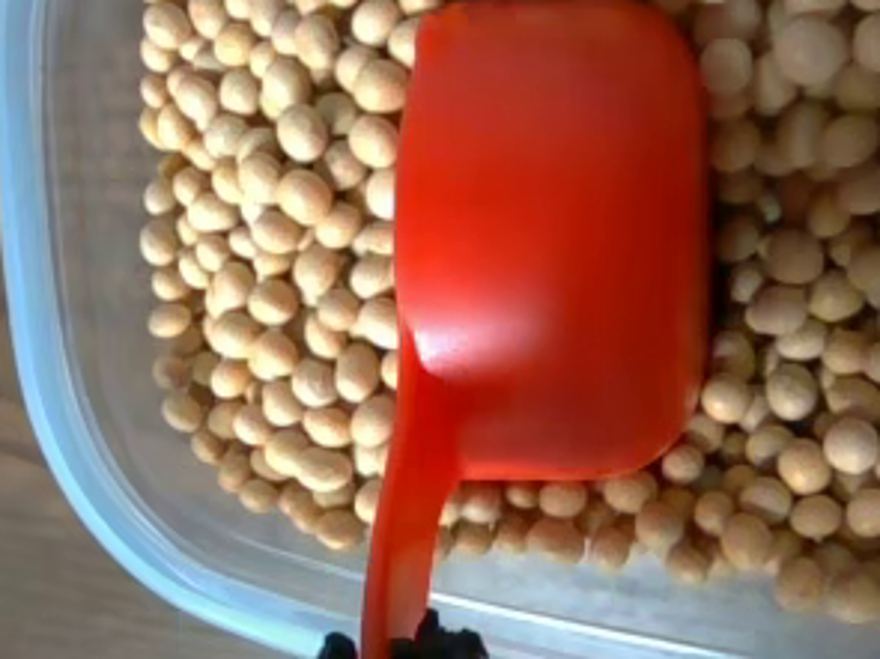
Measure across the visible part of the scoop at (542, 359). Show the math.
True size ≈ 3.4 cm
Edge pixels: (401, 349), (699, 372)
Size in the image = sqrt((699 - 401)^2 + (372 - 349)^2) = 299 px
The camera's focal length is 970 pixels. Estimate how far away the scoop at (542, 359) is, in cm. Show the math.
Depth = focal length * true size / size in the image = 970 * 3.4 / 299 = 11.0 cm
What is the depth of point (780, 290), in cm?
11.0
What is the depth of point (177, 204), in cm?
14.2
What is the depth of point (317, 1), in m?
0.125
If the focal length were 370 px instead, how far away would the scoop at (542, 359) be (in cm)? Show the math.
Depth = focal length * true size / size in the image = 370 * 3.4 / 299 = 4.2 cm
